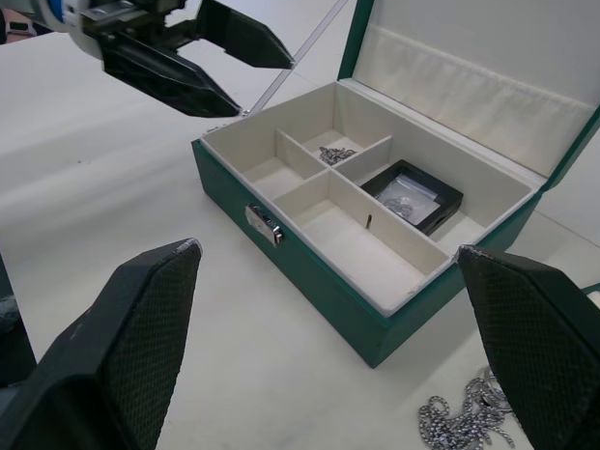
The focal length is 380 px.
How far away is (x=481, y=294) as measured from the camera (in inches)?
3.65

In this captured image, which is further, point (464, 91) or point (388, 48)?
point (388, 48)

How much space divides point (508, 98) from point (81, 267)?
0.36m

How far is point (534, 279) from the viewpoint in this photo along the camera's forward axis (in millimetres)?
73

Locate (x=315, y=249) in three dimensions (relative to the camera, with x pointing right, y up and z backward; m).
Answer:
(0.010, -0.016, -0.241)

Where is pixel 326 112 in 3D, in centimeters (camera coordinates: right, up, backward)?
(2.8, 12.0, -40.4)

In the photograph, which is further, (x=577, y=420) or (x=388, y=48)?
(x=388, y=48)

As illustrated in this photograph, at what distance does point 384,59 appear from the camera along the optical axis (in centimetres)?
36.3

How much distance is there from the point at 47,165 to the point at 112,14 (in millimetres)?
258

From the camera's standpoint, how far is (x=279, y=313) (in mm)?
276

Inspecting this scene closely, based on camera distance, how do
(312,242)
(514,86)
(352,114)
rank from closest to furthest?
(312,242)
(514,86)
(352,114)

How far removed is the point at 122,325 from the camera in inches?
2.40

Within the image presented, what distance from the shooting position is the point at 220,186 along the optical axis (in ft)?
1.05

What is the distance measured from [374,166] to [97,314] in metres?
0.33

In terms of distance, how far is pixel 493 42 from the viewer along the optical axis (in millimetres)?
288

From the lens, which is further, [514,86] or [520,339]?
[514,86]

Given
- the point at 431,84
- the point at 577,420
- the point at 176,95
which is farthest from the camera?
the point at 431,84

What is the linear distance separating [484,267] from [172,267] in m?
0.07

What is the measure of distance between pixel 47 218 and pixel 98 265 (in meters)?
0.08

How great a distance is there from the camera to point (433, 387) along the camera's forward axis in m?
0.24

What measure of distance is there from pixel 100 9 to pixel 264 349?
0.23m

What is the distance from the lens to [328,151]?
15.35 inches

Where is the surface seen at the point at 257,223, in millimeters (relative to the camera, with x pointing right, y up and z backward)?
(-30, 1, -272)
